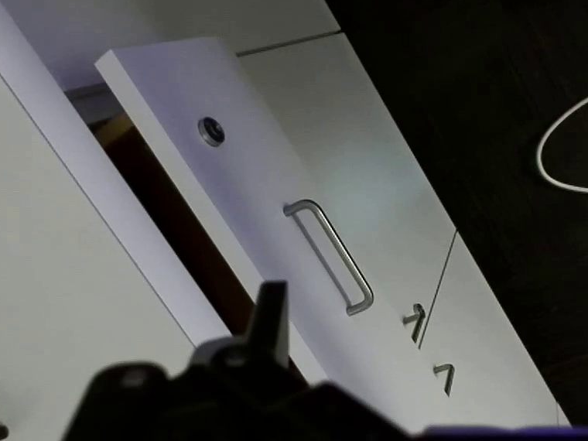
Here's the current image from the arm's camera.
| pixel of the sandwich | Not found |
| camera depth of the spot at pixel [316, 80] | 34.9 inches |
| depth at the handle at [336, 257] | 20.2 inches |
